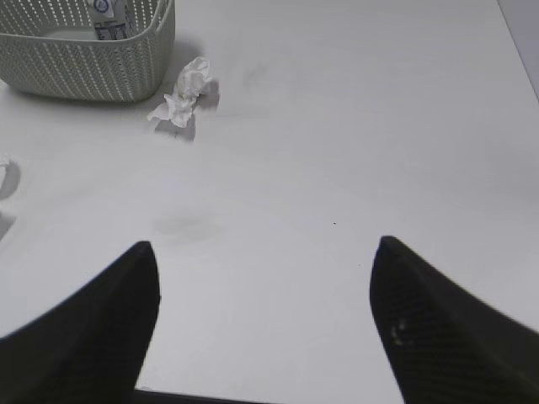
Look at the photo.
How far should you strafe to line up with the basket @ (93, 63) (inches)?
6.4 left

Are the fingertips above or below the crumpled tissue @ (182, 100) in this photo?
below

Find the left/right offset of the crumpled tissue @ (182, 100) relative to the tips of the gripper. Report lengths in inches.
3.4 left

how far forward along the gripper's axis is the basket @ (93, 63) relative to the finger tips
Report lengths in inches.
12.7

